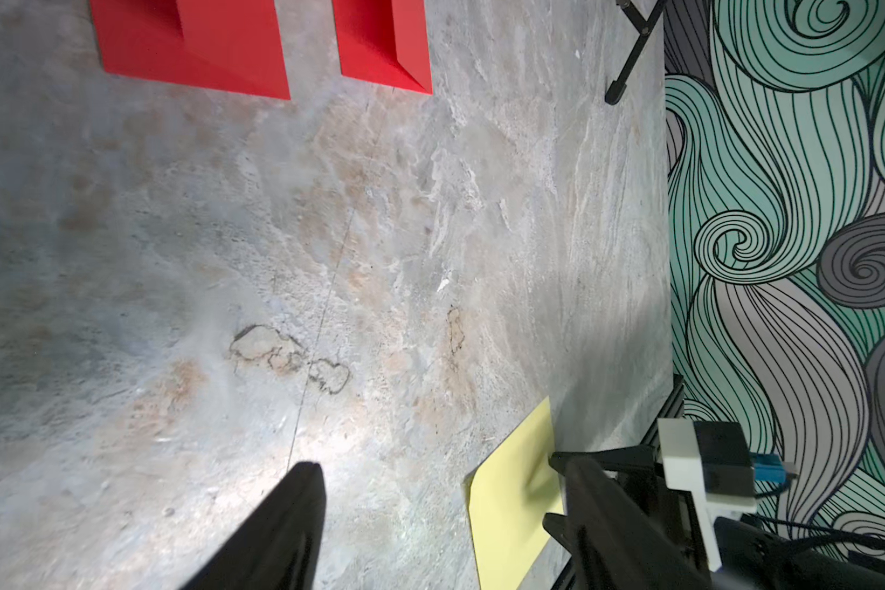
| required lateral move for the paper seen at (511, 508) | right |
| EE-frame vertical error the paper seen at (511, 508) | 19.7 centimeters down |
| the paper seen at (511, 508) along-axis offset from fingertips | 11.4 centimeters |
